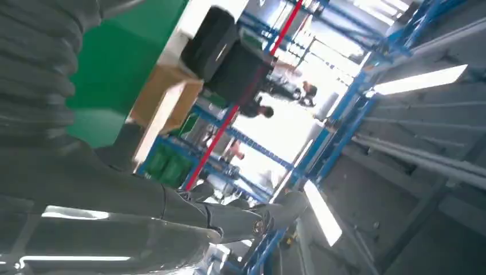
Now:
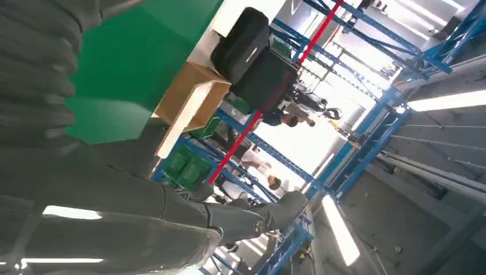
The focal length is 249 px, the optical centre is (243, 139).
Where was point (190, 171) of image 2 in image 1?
[172, 169]
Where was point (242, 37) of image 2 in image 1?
[209, 36]
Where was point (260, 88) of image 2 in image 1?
[234, 82]
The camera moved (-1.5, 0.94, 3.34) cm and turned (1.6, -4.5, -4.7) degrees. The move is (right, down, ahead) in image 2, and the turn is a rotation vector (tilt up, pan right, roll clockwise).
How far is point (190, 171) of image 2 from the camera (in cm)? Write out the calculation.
Match in image 1: (172, 169)
Lens distortion: small
With the camera's turn undone = (172, 169) rotated by (-1.6, 4.5, 4.7) degrees = (190, 170)
Parallax in y = 170 - 171 = -1 px, too small to triangulate
Depth ≈ 277.2 cm
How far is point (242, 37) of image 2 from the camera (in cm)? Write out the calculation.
Match in image 1: (209, 36)
Lens distortion: small
With the camera's turn undone = (209, 36) rotated by (-1.6, 4.5, 4.7) degrees = (237, 43)
Parallax in y = 43 - 37 = 6 px, too small to triangulate
Depth ≈ 89.1 cm
